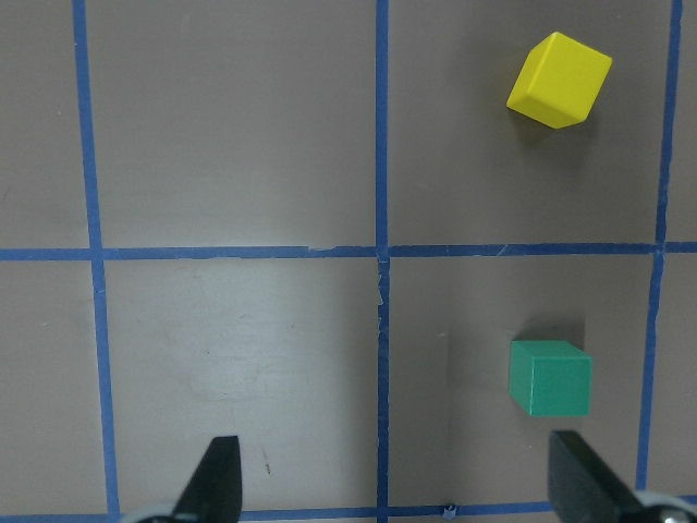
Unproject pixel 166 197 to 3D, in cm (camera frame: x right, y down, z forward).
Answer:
(-15.4, -5.5, 42.1)

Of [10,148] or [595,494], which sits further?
[10,148]

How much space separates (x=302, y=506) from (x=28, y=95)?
42.1 cm

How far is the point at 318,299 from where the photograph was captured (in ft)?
1.434

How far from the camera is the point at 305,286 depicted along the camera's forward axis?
1.428 ft

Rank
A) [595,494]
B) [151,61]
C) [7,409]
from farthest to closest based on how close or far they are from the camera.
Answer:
[7,409], [151,61], [595,494]

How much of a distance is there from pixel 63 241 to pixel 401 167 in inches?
11.41

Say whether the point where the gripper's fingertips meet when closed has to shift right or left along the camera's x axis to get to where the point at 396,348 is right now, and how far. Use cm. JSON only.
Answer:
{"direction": "right", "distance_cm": 2.8}

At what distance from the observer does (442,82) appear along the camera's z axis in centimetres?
41.7

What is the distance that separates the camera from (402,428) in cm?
45.5

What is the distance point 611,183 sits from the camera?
434 mm

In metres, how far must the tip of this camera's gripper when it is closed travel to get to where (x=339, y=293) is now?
0.280

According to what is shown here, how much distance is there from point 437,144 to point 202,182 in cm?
19.9

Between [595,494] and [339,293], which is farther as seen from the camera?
[339,293]

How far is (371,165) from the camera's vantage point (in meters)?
0.424

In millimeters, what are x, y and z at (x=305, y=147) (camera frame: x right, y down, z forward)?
(-38, -96, 420)

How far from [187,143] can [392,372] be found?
262 millimetres

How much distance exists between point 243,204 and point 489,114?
219mm

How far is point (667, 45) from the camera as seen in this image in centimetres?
42.1

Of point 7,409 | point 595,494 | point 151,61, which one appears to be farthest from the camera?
point 7,409

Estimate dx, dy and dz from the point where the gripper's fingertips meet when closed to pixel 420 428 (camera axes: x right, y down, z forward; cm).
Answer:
(5.0, 9.2, 29.5)

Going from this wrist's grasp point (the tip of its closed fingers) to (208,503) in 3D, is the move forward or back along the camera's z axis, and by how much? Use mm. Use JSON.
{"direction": "back", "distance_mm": 46}

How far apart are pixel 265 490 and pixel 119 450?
0.134 m

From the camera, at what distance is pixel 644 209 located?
0.438 metres

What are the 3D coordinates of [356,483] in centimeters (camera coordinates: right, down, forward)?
(0.5, 20.0, 46.0)

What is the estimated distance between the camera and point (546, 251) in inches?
17.28

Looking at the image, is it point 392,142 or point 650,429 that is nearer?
point 392,142
